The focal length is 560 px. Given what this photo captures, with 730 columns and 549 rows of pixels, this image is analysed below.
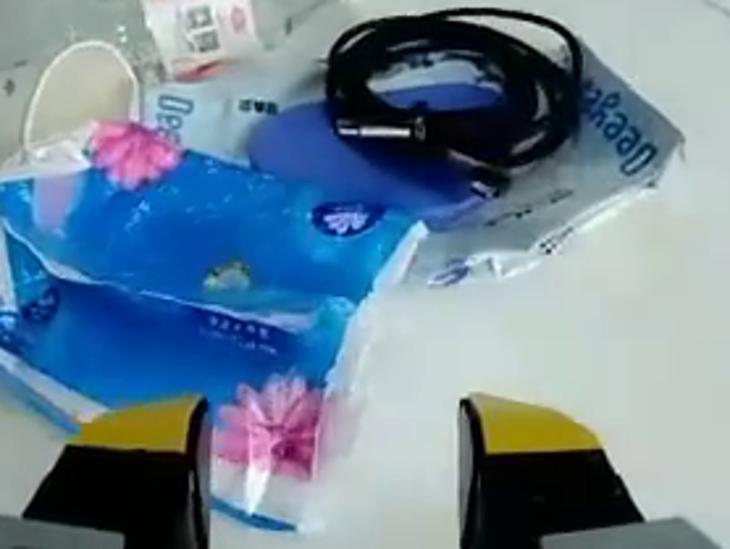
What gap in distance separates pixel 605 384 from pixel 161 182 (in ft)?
0.545

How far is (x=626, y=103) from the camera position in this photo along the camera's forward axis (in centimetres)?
19.3

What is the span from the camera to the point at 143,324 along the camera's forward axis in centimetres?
15.2

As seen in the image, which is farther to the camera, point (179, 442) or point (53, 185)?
point (53, 185)

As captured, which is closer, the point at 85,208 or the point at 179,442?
the point at 179,442

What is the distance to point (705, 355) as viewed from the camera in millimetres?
162

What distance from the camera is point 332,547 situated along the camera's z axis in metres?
0.144

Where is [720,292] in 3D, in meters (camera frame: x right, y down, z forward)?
(0.130, 0.014, 0.174)

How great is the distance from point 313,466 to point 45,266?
0.103 m

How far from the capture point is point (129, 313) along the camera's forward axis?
0.498 feet

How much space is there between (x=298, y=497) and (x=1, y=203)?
131 millimetres

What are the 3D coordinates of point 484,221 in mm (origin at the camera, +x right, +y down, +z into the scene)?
(41, -17, 186)

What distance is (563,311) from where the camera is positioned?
17.9 cm

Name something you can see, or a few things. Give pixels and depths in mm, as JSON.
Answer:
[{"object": "blue pouch", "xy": [558, 185], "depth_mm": 190}]

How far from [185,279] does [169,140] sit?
85 mm

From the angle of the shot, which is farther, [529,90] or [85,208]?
[529,90]

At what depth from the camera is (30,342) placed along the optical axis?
15.8 centimetres

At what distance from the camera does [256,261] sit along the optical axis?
164 millimetres
